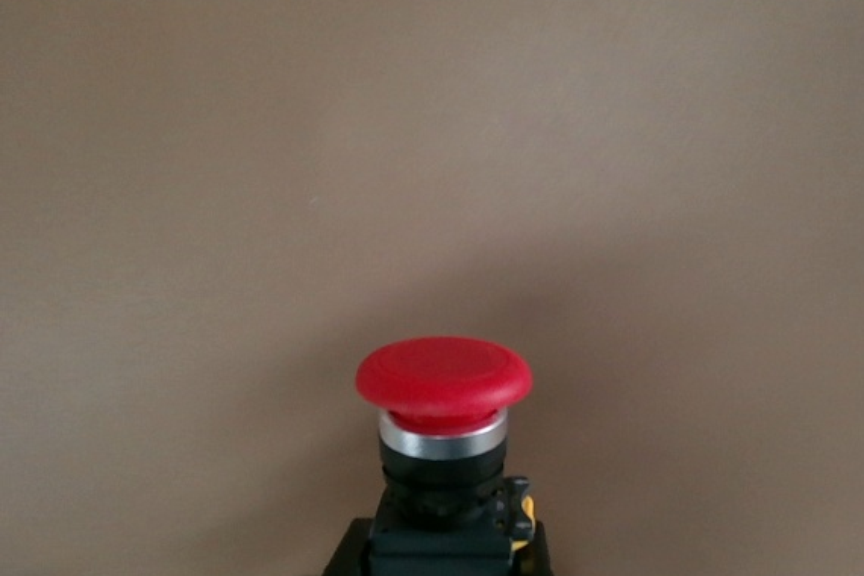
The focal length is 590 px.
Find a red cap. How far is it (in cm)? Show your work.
Position in the image: (443, 385)
Edge pixels: (356, 385), (529, 385)
Size in pixels = 529 - 356 = 173 px
Real size: about 3.7 cm
Distance = focal length * real size / size in pixels = 590 * 3.7 / 173 = 12.6 cm
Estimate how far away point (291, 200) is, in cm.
38.2
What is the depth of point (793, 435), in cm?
40.2
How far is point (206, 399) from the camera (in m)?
0.417
